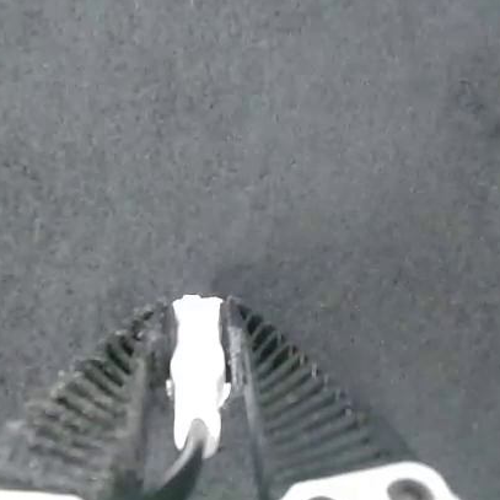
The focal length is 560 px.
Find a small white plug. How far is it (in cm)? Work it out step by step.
Location: (195, 370)
Opposite edges: (170, 376), (225, 376)
Apparent size = 225 - 170 = 55 px
Real size ≈ 1.1 cm
Distance from the camera = focal length × real size / apparent size = 560 × 1.1 / 55 = 11.2 cm
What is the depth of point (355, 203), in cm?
13.5
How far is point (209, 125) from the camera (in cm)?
13.1
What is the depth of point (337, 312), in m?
0.138
